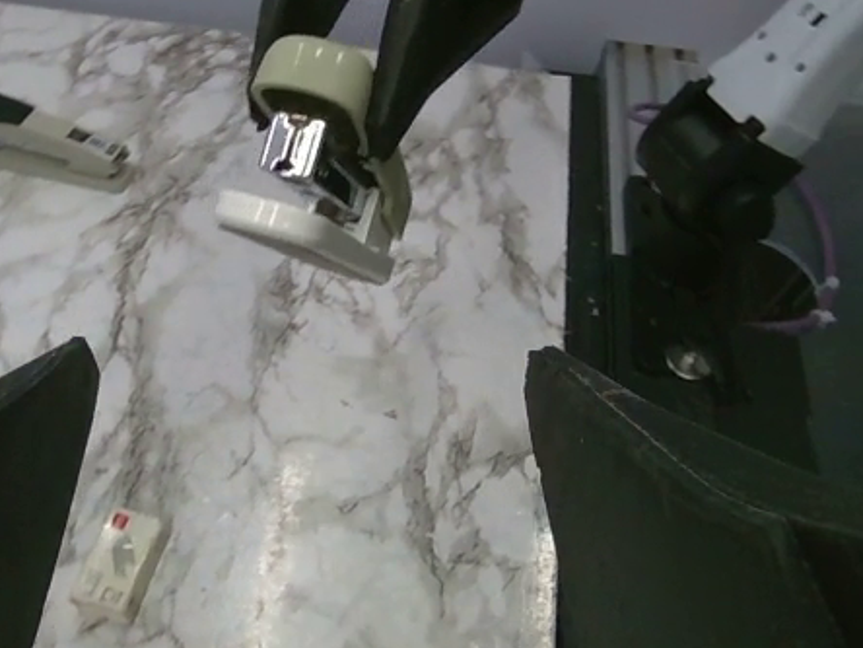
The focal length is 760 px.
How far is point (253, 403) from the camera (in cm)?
49.5
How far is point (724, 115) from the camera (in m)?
0.467
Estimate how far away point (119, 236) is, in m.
0.593
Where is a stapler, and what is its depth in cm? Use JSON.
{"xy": [315, 174], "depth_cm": 19.2}
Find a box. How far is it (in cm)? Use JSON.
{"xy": [119, 559], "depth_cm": 41.1}
